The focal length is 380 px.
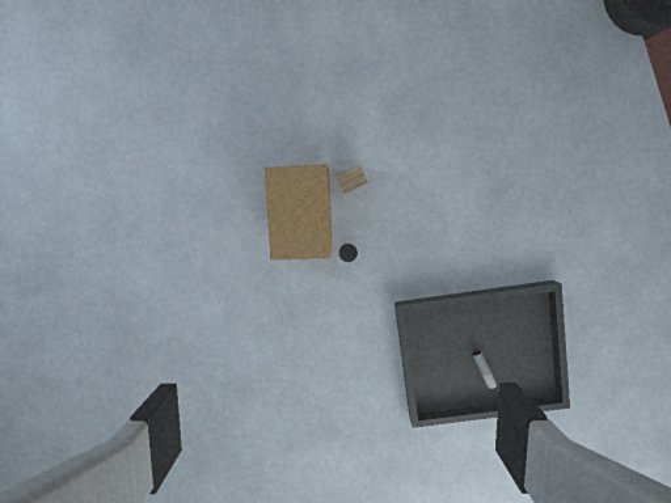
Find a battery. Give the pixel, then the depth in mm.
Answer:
(484, 370), 426 mm

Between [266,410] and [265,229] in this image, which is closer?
[265,229]

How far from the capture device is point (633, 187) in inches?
16.04

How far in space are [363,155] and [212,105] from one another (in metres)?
0.169

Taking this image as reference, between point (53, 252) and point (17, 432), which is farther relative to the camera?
point (17, 432)

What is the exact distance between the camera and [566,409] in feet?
1.458

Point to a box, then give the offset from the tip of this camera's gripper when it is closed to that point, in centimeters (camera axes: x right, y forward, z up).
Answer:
(299, 212), offset (-3.5, 23.2, 9.3)

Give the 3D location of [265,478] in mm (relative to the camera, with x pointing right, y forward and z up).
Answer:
(-86, 465, -279)

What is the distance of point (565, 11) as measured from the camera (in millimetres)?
384

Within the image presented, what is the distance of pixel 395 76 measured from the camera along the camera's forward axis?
0.396 metres

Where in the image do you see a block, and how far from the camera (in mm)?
[351, 178], 386 mm

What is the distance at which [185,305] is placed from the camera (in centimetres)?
43.6

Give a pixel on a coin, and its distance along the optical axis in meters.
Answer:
(347, 253), 0.422 meters

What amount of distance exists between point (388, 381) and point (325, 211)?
22.0cm

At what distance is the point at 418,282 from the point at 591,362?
0.726ft

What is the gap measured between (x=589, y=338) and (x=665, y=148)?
219 mm

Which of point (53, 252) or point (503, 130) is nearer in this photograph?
point (503, 130)

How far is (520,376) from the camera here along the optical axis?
0.437m

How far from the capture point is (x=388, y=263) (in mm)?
425

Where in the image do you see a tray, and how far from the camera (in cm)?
[489,328], 42.9 cm

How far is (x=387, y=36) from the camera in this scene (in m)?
0.391

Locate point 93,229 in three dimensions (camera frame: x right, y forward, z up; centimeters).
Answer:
(-27.1, 42.6, 2.4)
